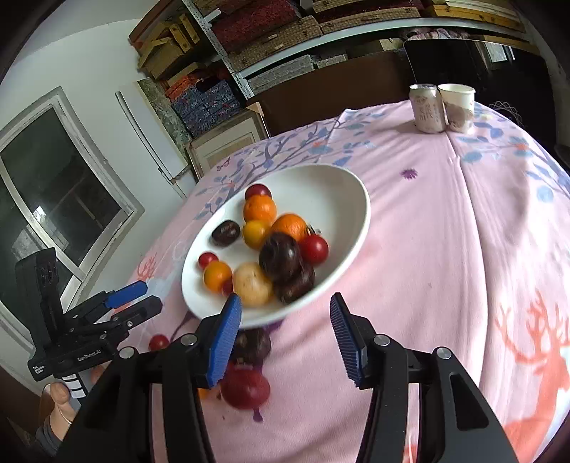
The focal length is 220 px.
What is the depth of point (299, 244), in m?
0.212
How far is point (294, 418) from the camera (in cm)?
13.1
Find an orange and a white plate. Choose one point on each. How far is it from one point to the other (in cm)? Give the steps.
Orange: at (260, 208), depth ≈ 28.2 cm
White plate: at (329, 196), depth ≈ 28.0 cm
Gap in the image plane ≈ 9.2 cm
Depth gap = 28.2 - 28.0 = 0.2 cm
Straight-line distance = sqrt(gap in the image plane^2 + depth gap^2) = sqrt(9.2^2 + 0.2^2) = 9.2 cm
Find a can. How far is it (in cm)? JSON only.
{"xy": [424, 95], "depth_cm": 26.2}
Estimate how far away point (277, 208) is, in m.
0.327
